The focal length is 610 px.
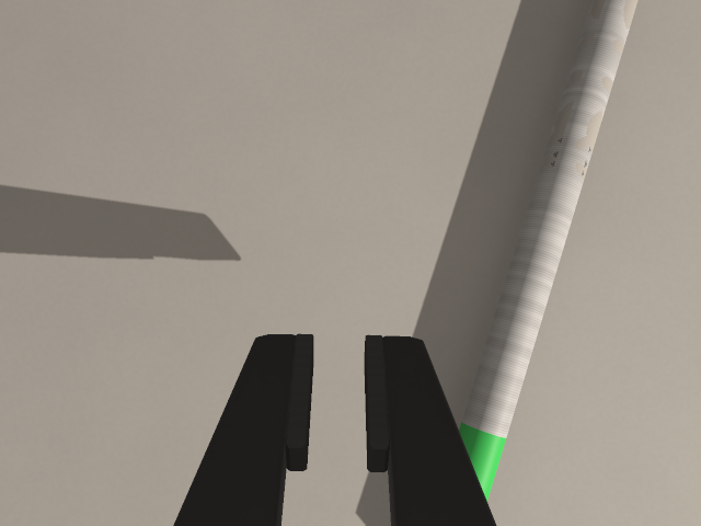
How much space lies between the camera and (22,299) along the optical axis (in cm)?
10.4

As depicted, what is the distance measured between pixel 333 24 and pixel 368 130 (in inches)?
0.82

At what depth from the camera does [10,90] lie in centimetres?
10.8

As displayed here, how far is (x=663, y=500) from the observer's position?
0.102 m

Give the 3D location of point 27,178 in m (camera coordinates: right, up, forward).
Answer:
(-0.056, 0.015, 0.106)

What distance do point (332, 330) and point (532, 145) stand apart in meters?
0.048

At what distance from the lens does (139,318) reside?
0.104m

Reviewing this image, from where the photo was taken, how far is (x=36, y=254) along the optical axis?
0.344 ft

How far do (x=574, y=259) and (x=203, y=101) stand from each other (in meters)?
0.071

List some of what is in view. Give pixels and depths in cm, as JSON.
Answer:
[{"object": "pen", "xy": [543, 237], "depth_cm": 9.9}]

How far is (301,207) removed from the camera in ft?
0.350

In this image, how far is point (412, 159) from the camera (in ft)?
0.354

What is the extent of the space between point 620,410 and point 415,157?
0.182 ft

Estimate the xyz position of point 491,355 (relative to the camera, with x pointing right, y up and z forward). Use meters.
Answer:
(0.023, -0.015, 0.098)

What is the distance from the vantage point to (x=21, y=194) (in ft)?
0.348
